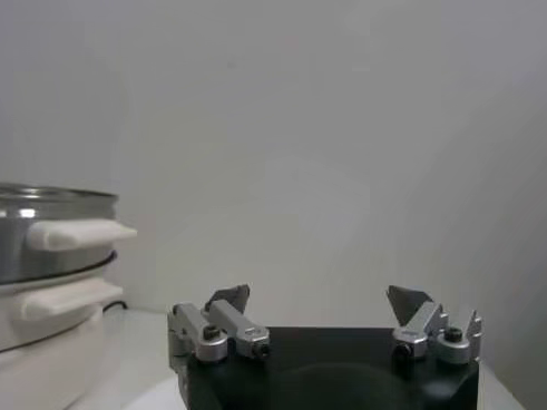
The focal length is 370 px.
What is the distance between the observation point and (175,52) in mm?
675

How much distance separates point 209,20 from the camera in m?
0.662

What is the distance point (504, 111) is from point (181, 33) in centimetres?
57.9

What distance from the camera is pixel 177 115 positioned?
2.225ft

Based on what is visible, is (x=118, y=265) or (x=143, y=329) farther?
(x=118, y=265)

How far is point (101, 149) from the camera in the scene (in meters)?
0.707

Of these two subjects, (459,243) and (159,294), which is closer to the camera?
(459,243)

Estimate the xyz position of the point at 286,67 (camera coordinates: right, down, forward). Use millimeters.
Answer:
(24, -241, 639)

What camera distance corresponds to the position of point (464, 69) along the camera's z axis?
1.919 feet

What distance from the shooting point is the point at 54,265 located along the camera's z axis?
1.117 feet

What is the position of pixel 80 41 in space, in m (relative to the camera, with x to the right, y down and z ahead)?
(-0.358, -0.305, 0.708)

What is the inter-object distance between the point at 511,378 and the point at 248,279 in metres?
0.491

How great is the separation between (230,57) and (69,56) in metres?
0.310

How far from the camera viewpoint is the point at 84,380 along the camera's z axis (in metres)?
0.399

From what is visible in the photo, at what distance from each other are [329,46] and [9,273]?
1.805 ft

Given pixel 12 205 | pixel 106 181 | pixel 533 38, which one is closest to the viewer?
pixel 12 205

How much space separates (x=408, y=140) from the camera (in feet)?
1.989

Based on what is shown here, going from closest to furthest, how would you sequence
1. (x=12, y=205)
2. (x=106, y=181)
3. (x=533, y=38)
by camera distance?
(x=12, y=205) < (x=533, y=38) < (x=106, y=181)

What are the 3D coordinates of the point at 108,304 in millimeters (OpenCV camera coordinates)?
(-298, 181, 685)

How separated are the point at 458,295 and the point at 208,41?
627 mm

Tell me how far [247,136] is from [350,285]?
12.63 inches

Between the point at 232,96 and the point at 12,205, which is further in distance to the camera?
the point at 232,96

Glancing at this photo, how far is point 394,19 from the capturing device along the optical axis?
0.602 meters
